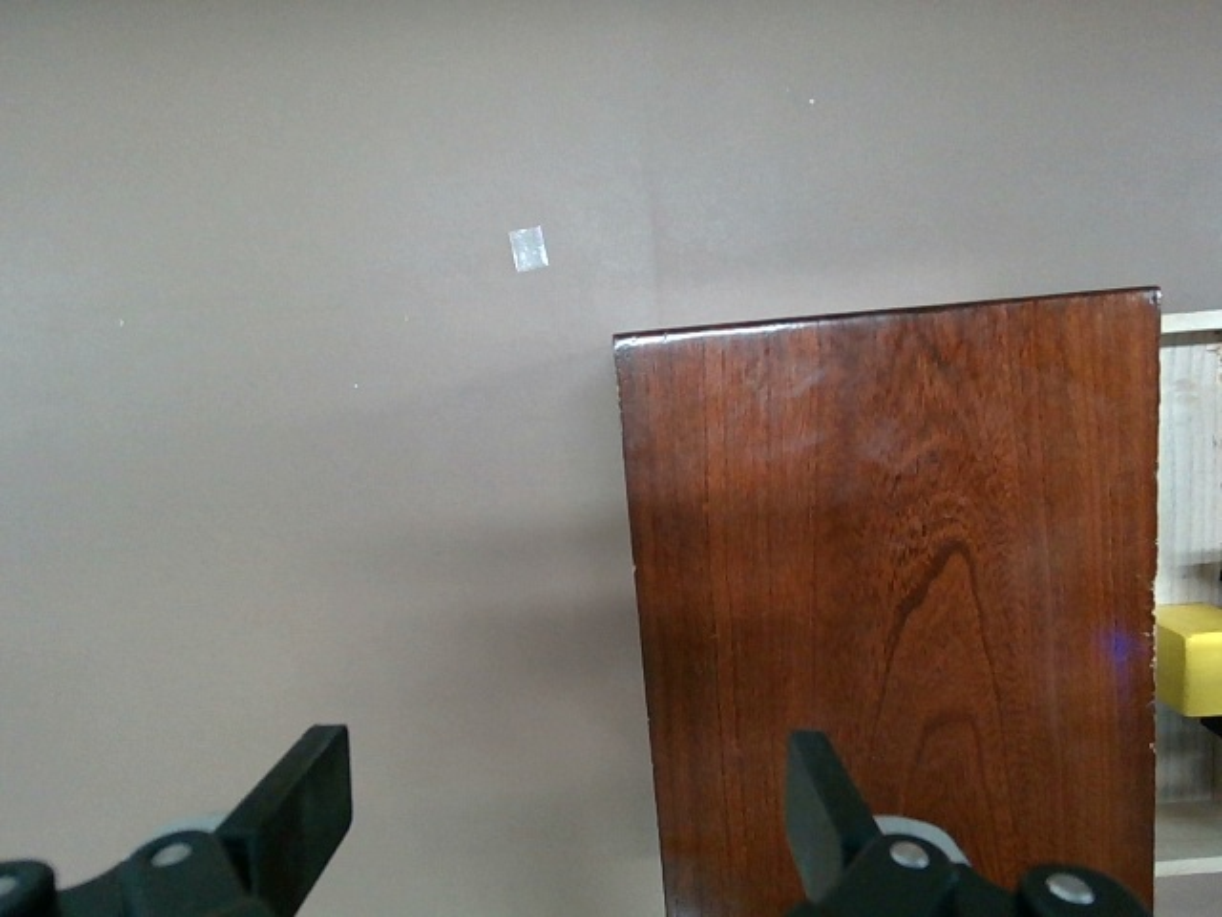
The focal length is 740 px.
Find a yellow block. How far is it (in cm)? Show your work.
Position in the image: (1190, 629)
Endpoints: (1188, 604), (1188, 715)
Size in the image = 715 - 604 = 111 px
Physical size: about 6.7 cm
Distance from the camera = focal length * physical size / size in the image = 740 * 6.7 / 111 = 44.7 cm
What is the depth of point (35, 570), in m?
0.587
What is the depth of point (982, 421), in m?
0.348
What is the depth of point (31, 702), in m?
0.604
